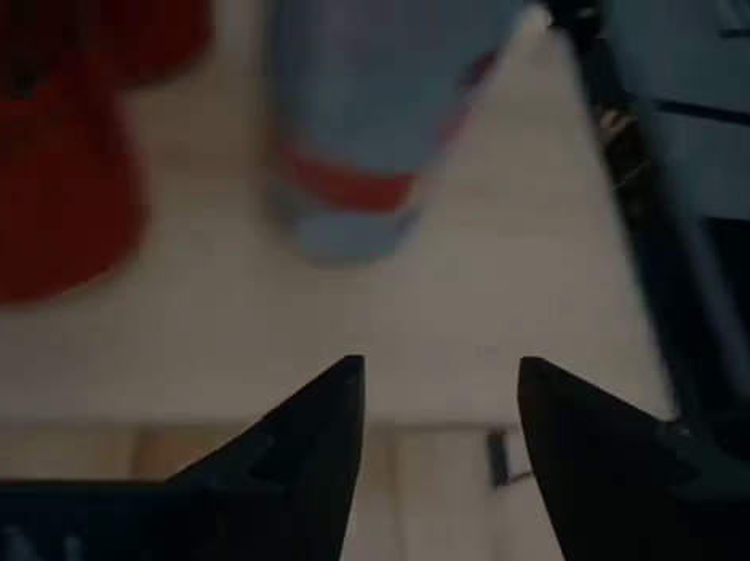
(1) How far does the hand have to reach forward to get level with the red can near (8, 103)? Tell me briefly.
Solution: About 1.1 centimetres along the axis.
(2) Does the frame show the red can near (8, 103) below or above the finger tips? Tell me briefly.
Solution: In the frame, the red can near (8, 103) is above the finger tips.
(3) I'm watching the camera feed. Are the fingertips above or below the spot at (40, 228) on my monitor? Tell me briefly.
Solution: The fingertips appear below the spot at (40, 228) in the camera image.
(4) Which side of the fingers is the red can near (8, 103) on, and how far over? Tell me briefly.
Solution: For the red can near (8, 103): 8.7 centimetres to the left.
